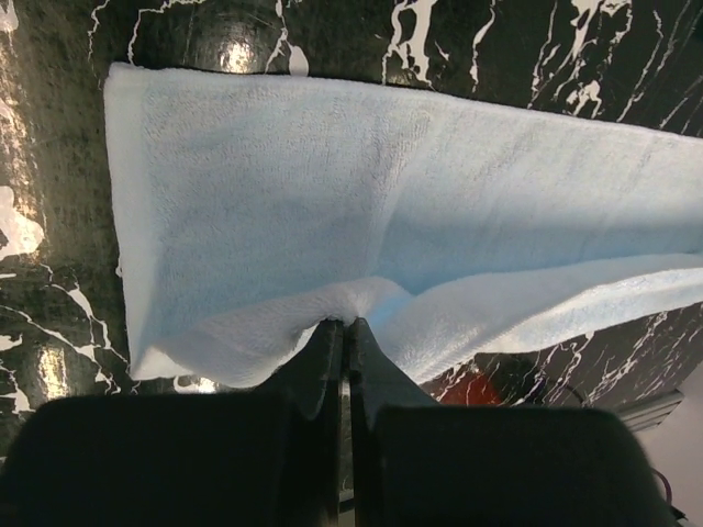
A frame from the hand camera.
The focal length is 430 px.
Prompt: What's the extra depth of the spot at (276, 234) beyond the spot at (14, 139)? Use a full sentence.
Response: Seen from the camera, the spot at (276, 234) lies further off than the spot at (14, 139) by about 6.5 centimetres.

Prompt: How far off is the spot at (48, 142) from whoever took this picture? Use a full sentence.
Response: The z-distance from the camera to the spot at (48, 142) is 15.5 centimetres.

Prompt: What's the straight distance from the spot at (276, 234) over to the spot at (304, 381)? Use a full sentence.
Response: From the spot at (276, 234) to the spot at (304, 381) it is 13.6 centimetres.

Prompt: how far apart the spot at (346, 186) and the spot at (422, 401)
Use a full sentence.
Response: A straight line from the spot at (346, 186) to the spot at (422, 401) would be 15.9 centimetres long.

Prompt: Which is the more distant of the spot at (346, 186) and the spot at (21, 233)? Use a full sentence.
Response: From the camera's viewpoint, the farther of the spot at (346, 186) and the spot at (21, 233) is the spot at (346, 186).

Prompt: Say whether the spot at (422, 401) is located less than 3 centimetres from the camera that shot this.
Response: No

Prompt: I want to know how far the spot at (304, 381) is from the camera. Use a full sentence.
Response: The spot at (304, 381) appears at a camera distance of 8.8 centimetres.

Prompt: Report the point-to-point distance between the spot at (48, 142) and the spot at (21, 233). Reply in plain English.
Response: Straight-line distance, the spot at (48, 142) to the spot at (21, 233): 4.1 centimetres.

